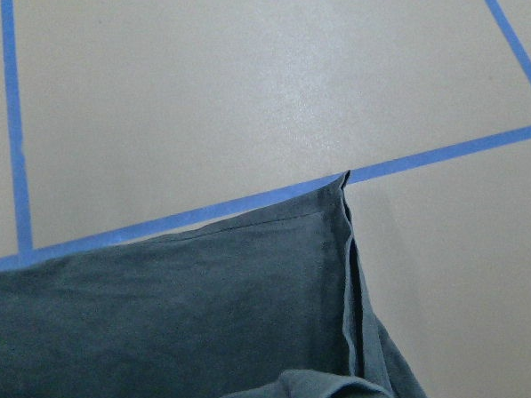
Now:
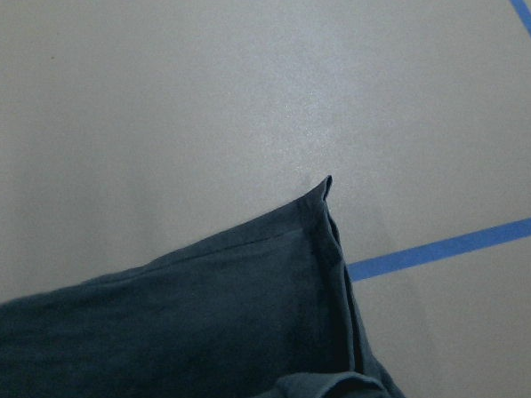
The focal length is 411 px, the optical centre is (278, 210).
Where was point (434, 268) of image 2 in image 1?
[403, 177]
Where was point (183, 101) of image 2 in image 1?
[205, 54]
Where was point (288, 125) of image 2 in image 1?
[289, 72]
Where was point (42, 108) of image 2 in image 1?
[93, 61]
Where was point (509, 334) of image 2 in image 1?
[459, 223]
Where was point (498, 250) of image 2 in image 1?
[453, 163]
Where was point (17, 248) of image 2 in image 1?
[82, 165]
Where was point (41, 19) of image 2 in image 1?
out of view
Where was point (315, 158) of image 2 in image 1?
[311, 96]
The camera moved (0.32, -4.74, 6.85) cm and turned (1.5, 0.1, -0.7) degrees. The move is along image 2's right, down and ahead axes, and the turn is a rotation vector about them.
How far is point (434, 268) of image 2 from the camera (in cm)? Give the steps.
Same point in image 1: (403, 177)
Lens distortion: small
Corrected for the turn = (403, 177) rotated by (-1.5, -0.1, 0.7) degrees = (402, 189)
Parallax in y = 189 - 268 = -79 px
Pixels from centre = 189 - 210 = -21 px
Depth = (focal length * move down - pixels from centre * move ahead) / parallax = (411 * (-4.74) - (-21) * 6.85) / (-79) = (-1948.14 - (-143.85)) / (-79) = -1804.29 / (-79) = 22.8 cm
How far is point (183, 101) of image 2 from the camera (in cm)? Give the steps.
Same point in image 1: (205, 54)
Lens distortion: small
Corrected for the turn = (205, 54) rotated by (-1.5, -0.1, 0.7) degrees = (207, 65)
Parallax in y = 65 - 101 = -36 px
Pixels from centre = 65 - 210 = -145 px
Depth = (focal length * move down - pixels from centre * move ahead) / parallax = (411 * (-4.74) - (-145) * 6.85) / (-36) = (-1948.14 - (-993.25)) / (-36) = -954.89 / (-36) = 26.5 cm
